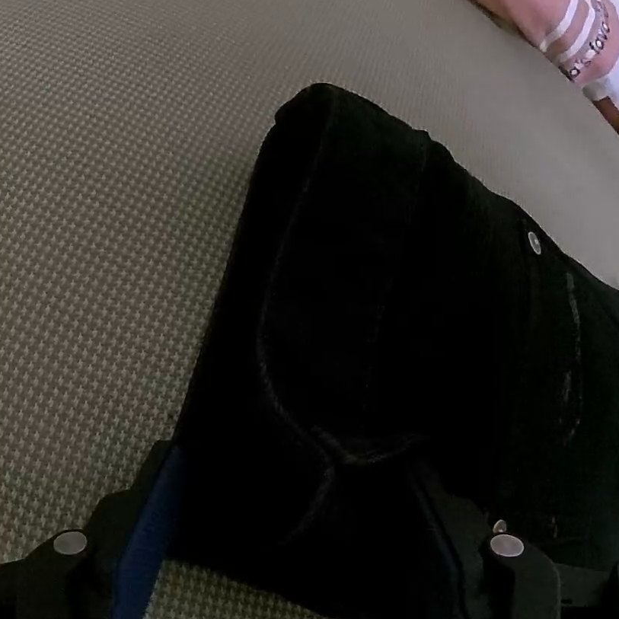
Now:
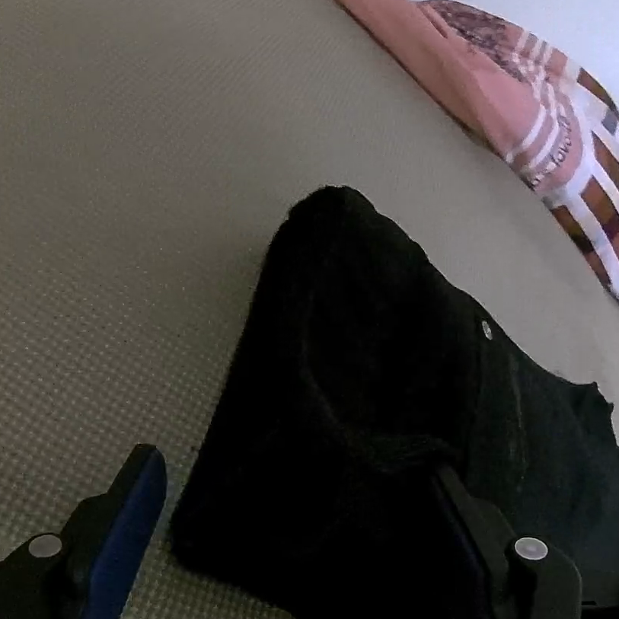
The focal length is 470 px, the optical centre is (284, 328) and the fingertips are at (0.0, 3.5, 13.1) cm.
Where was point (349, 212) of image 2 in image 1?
[337, 113]
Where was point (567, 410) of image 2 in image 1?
out of view
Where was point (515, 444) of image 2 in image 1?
[571, 378]
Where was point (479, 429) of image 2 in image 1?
[528, 368]
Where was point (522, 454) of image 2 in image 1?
[578, 389]
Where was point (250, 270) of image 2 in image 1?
[238, 188]
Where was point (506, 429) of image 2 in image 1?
[560, 362]
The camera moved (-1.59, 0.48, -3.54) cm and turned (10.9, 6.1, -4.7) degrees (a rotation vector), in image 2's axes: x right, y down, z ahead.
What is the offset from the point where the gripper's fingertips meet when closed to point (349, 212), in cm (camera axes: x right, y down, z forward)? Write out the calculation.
Match in image 1: (337, 113)
Lens distortion: too large to triangulate
Depth by eye ≈ 17.7 cm
Right of the camera = (x - centre x) * depth / focal length = (349 - 284) * 17.7 / 470 = 2.4 cm
Down from the camera = (y - centre y) * depth / focal length = (212 - 328) * 17.7 / 470 = -4.4 cm
Offset = (right, down, depth) - fingertips = (2.4, -4.4, 17.7) - (0.0, 3.5, 13.1) = (2.4, -7.9, 4.6) cm
Would closing now pinch that exact spot? no
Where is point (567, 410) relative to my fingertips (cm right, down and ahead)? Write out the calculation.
Match in image 1: out of view, so can't triangulate
Depth by eye ≈ 26.8 cm
Right of the camera ≈ 18.9 cm
Down from the camera ≈ 5.5 cm
Offset = (right, down, depth) - fingertips = (18.9, 5.5, 26.8) - (0.0, 3.5, 13.1) = (18.9, 2.0, 13.7) cm
Would closing now pinch that exact spot? no
